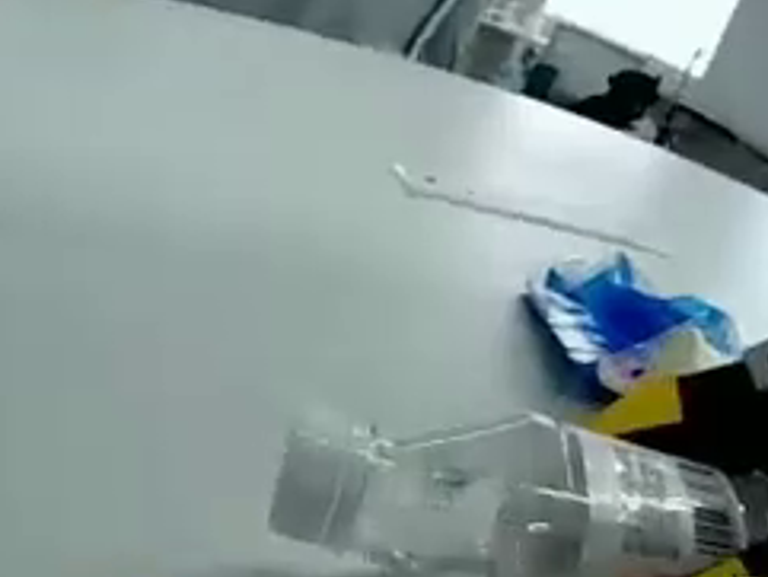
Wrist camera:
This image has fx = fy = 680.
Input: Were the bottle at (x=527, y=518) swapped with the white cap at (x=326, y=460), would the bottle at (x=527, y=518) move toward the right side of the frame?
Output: No.
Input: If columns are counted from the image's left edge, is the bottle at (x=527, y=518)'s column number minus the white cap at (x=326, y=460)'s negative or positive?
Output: Positive.
